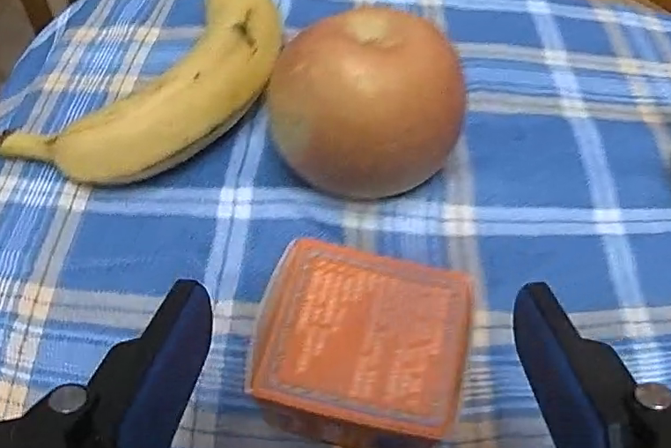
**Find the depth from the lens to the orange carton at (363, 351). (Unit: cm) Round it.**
12 cm.

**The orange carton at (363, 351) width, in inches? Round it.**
2 in.

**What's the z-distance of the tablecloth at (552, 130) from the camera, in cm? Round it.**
24 cm.

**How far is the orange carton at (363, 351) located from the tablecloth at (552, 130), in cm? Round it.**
16 cm.

